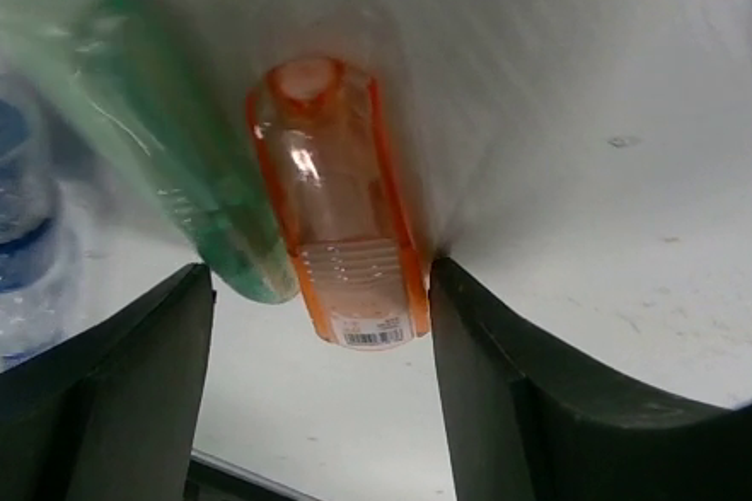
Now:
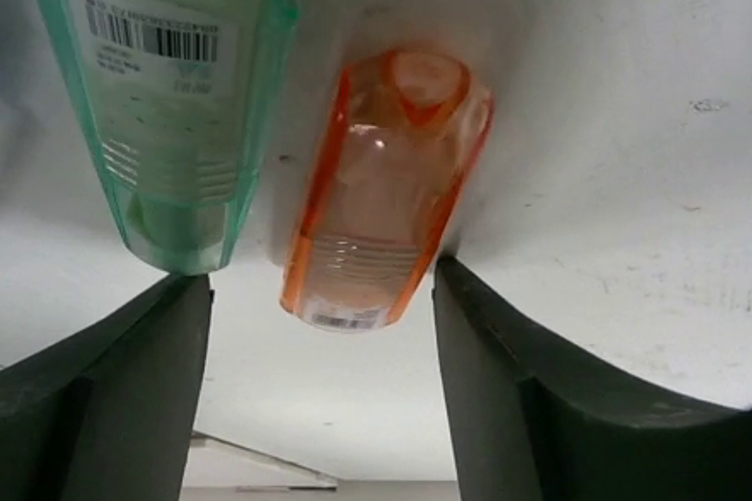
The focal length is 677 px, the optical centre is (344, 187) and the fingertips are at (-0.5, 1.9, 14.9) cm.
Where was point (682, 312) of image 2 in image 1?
[731, 352]
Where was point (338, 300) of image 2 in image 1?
[353, 313]
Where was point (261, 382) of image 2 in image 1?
[358, 440]
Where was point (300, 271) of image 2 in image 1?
[311, 292]
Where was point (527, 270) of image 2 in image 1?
[547, 309]
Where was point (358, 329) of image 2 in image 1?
[392, 343]
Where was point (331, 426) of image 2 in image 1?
[444, 495]
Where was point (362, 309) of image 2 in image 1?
[380, 319]
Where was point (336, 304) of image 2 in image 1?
[354, 317]
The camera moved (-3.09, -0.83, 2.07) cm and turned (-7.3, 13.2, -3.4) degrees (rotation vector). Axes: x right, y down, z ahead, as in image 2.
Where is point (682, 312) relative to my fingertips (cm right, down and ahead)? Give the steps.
In image 1: (731, 352)
Lens distortion: small
With the camera's turn undone = (731, 352) rotated by (7.3, -13.2, 3.4) degrees = (533, 267)
Shift in x = 533 - 682 = -149 px
Pixels from centre = 533 - 344 = 189 px
Depth = (focal length × move right - pixels from centre × move ahead) / shift = (677 × (-3.09) - 189 × 2.07) / (-149) = (-2091.93 - 391.23) / (-149) = -2483.16 / (-149) = 16.7 cm
Right of the camera = (x - centre x) × depth / focal length = (682 - 344) × 16.7 / 677 = 8.3 cm
Down from the camera = (y - centre y) × depth / focal length = (312 - 187) × 16.7 / 677 = 3.1 cm
Offset = (right, down, depth) - fingertips = (8.3, 3.1, 16.7) - (-0.5, 1.9, 14.9) = (8.8, 1.2, 1.8) cm
Between the fingers? no
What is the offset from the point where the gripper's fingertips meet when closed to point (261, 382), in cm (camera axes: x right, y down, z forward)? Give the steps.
In image 1: (358, 440)
Lens distortion: small
With the camera's turn undone = (358, 440) rotated by (7.3, -13.2, 3.4) degrees = (190, 346)
Shift in x = 190 - 261 = -71 px
Pixels from centre = 190 - 344 = -154 px
Depth = (focal length × move right - pixels from centre × move ahead) / shift = (677 × (-3.09) - (-154) × 2.07) / (-71) = (-2091.93 - (-318.78)) / (-71) = -1773.15 / (-71) = 25.0 cm
Right of the camera = (x - centre x) × depth / focal length = (261 - 344) × 25.0 / 677 = -3.1 cm
Down from the camera = (y - centre y) × depth / focal length = (382 - 187) × 25.0 / 677 = 7.2 cm
Offset = (right, down, depth) - fingertips = (-3.1, 7.2, 25.0) - (-0.5, 1.9, 14.9) = (-2.6, 5.3, 10.1) cm
Between the fingers? no
